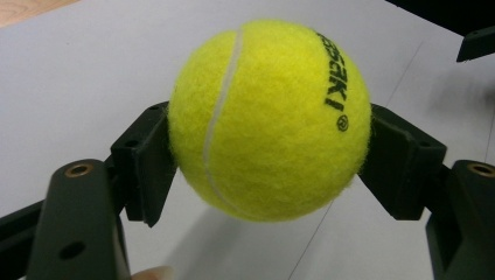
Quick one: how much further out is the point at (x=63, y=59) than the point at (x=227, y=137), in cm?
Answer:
13.4 centimetres
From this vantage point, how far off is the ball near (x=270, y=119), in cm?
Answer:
6.5 centimetres
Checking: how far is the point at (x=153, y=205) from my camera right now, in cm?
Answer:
8.1 centimetres
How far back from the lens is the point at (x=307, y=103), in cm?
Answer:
6.5 centimetres
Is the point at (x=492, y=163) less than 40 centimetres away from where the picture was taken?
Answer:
yes
